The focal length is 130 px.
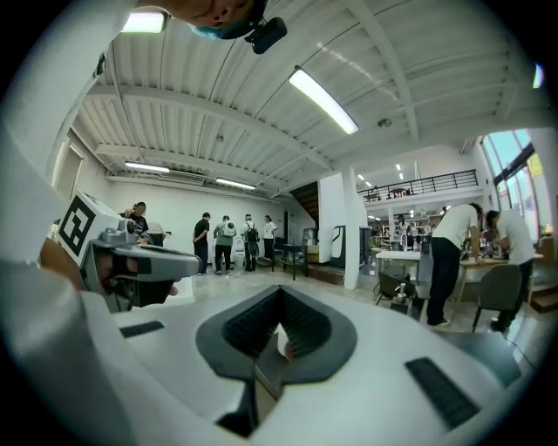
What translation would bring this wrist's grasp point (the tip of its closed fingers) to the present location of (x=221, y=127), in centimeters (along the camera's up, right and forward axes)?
(136.4, -79.2, 144.7)

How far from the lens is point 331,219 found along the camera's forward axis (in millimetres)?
3174

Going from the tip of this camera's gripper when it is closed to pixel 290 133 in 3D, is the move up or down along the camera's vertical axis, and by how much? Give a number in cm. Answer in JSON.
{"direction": "up", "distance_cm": 130.8}

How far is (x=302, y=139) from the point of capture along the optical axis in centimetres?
179.9

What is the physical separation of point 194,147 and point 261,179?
1.488 metres

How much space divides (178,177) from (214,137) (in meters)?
1.663

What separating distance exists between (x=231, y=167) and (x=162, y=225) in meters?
2.709

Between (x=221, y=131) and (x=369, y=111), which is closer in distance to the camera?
(x=369, y=111)

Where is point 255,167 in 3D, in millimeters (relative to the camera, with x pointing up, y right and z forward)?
(1027, -440, 2455)

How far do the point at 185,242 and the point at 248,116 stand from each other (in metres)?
3.558

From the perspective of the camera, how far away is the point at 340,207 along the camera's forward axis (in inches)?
130.29

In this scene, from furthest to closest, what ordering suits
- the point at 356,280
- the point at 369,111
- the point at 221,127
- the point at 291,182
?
the point at 291,182 → the point at 356,280 → the point at 221,127 → the point at 369,111

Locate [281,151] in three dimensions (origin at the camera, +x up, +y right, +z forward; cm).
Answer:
(114.7, 4.7, 203.8)

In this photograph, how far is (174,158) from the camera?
1.986m

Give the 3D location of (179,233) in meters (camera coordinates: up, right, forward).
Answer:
(-0.397, -2.832, 3.229)

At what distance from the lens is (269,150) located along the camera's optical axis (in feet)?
6.634

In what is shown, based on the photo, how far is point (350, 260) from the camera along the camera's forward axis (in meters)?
2.293

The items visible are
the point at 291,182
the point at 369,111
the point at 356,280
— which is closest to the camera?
the point at 369,111

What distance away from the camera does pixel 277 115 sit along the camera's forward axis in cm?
142.4

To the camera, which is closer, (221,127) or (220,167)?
(221,127)

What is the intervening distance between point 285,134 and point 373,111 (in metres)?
1.267

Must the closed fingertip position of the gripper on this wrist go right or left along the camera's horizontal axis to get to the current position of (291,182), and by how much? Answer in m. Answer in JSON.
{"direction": "right", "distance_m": 0.303}

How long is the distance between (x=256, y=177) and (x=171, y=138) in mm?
1780

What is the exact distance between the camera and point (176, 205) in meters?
3.206

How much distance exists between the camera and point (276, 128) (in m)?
1.649

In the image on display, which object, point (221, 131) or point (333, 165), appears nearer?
point (221, 131)

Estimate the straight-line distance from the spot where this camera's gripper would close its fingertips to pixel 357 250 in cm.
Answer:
270.6
